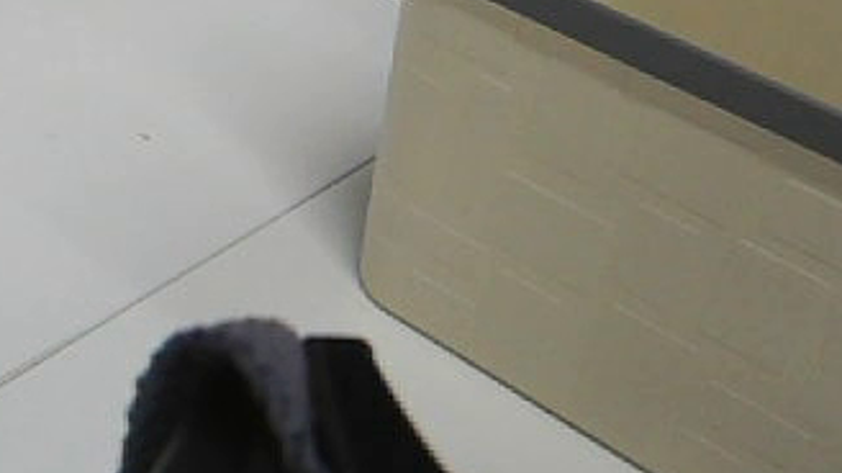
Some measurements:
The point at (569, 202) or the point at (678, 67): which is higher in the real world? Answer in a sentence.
It's the point at (678, 67).
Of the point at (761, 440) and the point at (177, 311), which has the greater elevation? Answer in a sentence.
It's the point at (761, 440).
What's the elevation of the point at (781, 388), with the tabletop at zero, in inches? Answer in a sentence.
It's 3.4 inches up.
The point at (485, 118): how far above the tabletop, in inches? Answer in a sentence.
Its height is 5.5 inches.
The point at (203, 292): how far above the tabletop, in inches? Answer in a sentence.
Its height is 0.0 inches.
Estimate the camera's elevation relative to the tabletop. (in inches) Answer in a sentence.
It's 17.0 inches up.
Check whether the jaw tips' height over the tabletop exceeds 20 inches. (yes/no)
No
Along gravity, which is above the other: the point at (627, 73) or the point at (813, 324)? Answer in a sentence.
The point at (627, 73) is higher.
